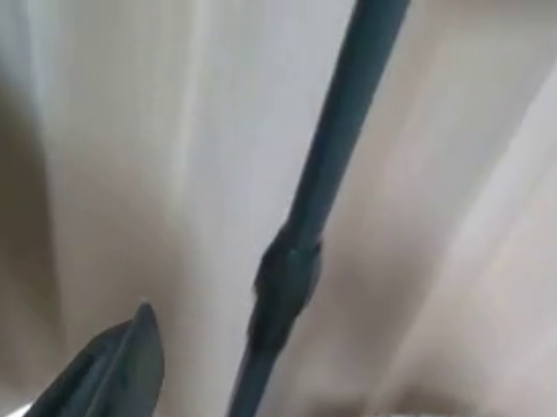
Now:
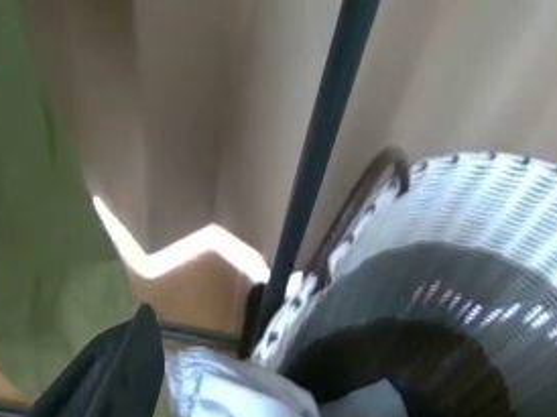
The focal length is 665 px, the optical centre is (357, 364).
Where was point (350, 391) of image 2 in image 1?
out of view
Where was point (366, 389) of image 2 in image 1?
out of view
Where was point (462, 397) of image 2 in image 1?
out of view
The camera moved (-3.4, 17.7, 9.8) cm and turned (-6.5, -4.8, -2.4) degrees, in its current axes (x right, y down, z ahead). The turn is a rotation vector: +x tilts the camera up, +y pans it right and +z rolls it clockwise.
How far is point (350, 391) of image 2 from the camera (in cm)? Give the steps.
Same point in image 1: out of view, so can't triangulate
Estimated depth ~ 91.2 cm
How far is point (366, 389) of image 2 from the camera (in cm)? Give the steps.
Same point in image 1: out of view, so can't triangulate
Estimated depth ~ 91.6 cm
